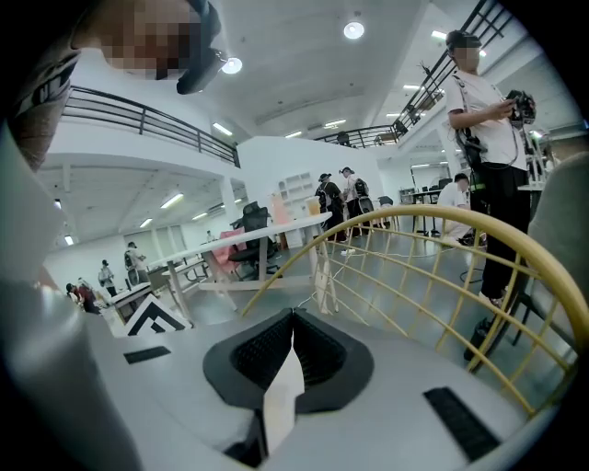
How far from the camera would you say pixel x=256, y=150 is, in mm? ~3682 mm.
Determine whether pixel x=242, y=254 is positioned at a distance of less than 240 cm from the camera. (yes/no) Yes.
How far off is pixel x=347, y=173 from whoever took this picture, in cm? ~292.3 cm.
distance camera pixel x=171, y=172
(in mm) ~2292 mm.
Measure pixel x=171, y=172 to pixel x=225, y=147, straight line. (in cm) ~216.2 cm.
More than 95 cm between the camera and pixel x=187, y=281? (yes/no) Yes.
